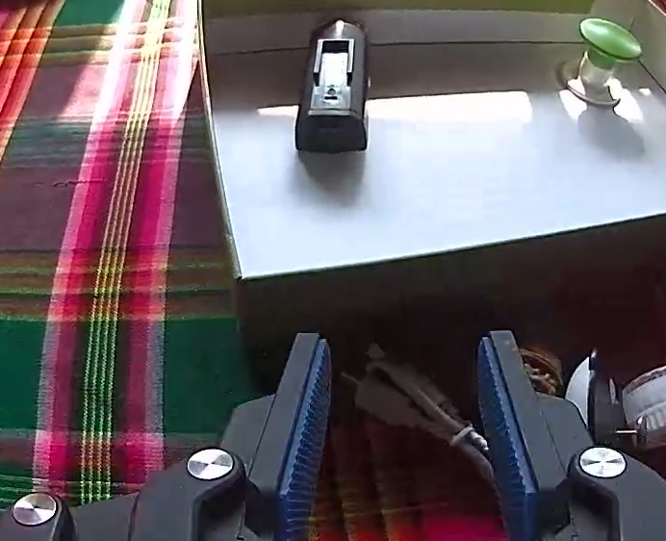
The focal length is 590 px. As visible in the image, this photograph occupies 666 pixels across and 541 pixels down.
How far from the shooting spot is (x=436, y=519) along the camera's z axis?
6.02 inches

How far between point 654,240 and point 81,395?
0.198m

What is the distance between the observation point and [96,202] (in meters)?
0.204

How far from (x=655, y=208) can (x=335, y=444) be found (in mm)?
168

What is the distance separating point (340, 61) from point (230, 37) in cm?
5.7

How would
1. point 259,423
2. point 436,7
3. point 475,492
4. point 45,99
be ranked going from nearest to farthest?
point 259,423
point 475,492
point 45,99
point 436,7

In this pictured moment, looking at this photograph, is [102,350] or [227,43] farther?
[227,43]

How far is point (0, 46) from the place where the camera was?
0.249m

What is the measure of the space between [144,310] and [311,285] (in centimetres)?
6.0

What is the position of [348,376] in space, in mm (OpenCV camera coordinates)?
(4, 31, 171)

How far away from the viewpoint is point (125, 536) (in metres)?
0.076

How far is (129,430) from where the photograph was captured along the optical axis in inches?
6.30

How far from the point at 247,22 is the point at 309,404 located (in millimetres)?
199

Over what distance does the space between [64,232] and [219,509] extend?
0.148 m

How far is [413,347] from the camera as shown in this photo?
0.599 ft

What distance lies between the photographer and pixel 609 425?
0.147 metres

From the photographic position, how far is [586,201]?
0.225 meters

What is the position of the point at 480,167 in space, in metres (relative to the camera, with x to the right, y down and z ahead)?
(0.059, -0.041, 0.230)

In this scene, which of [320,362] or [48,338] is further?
[48,338]

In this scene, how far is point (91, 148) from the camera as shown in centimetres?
21.8

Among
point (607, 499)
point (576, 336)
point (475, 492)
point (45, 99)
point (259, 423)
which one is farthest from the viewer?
point (45, 99)

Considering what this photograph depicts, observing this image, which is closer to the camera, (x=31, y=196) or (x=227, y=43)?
(x=31, y=196)

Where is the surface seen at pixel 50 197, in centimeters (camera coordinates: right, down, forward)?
(-10.6, -2.4, 20.2)
